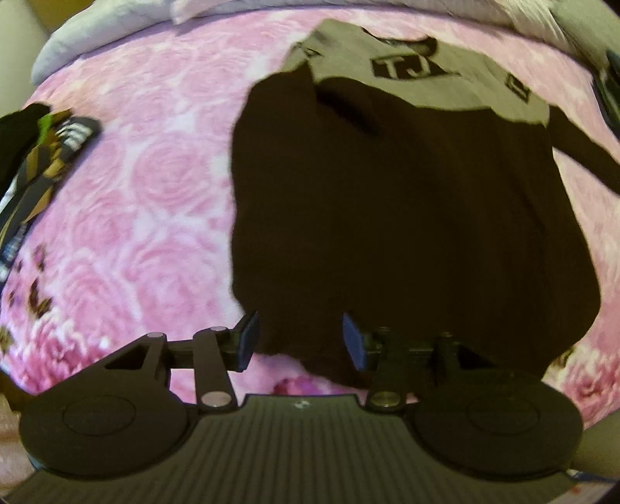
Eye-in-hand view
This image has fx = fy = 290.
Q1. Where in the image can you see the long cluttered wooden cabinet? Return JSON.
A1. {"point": null}

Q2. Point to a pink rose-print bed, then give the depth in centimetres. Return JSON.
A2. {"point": [163, 185], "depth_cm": 31.8}

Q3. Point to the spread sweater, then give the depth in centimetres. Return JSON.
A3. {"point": [407, 217], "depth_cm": 26.9}

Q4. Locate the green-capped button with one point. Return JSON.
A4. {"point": null}

